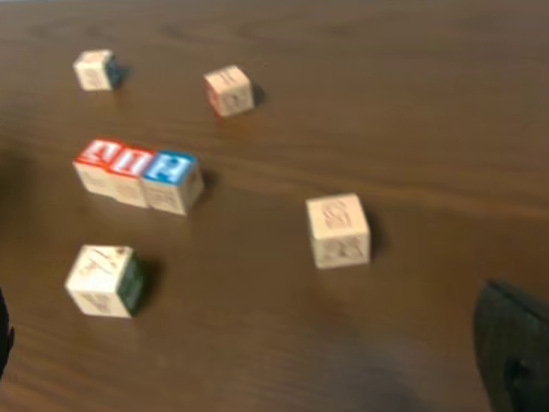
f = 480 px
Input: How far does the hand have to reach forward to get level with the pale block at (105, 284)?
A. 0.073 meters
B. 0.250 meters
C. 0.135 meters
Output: C
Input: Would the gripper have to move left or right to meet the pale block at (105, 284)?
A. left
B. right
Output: A
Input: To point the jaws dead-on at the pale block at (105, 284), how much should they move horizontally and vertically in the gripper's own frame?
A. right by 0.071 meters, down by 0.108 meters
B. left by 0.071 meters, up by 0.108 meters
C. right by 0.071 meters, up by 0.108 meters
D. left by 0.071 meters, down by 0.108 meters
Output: D
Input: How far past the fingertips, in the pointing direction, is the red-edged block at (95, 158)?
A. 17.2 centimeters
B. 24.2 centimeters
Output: B
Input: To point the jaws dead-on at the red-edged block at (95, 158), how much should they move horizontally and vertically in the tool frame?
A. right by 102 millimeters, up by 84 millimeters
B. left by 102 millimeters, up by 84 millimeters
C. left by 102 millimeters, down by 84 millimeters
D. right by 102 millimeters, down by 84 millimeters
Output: C
